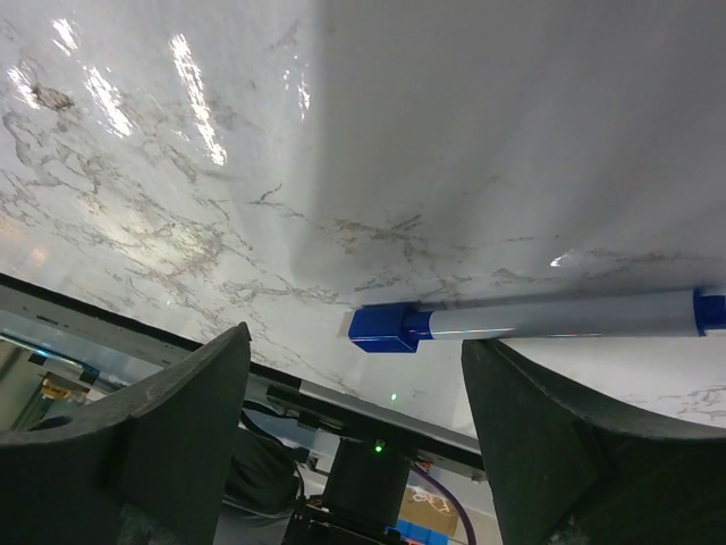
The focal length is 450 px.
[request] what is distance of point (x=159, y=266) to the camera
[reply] ~19.6cm
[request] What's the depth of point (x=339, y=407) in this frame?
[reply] ~36.0cm
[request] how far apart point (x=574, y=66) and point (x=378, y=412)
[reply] ~29.5cm
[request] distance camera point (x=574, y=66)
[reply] ~6.1cm
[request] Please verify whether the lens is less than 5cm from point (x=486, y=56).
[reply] no
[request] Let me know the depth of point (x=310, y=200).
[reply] ~11.2cm
